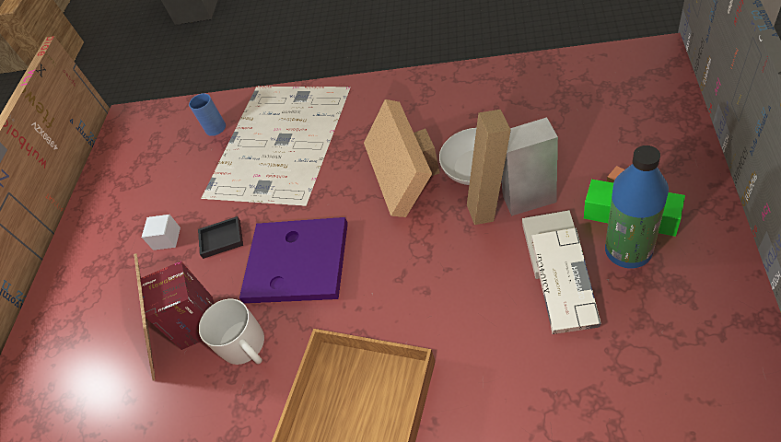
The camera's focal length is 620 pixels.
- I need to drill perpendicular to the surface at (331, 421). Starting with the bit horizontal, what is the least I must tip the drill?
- Roughly 90°
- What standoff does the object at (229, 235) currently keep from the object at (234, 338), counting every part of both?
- Roughly 145 millimetres
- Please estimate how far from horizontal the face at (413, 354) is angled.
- Roughly 89°
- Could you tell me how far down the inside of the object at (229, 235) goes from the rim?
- Roughly 9 millimetres
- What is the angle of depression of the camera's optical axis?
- Roughly 52°
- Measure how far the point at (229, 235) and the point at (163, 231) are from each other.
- Roughly 109 millimetres
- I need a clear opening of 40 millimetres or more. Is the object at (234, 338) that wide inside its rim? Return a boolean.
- True
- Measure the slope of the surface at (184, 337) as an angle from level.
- Roughly 90°
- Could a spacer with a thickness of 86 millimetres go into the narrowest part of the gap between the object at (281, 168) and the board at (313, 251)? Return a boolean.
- False
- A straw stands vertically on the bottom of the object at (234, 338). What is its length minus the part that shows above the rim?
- Roughly 65 millimetres
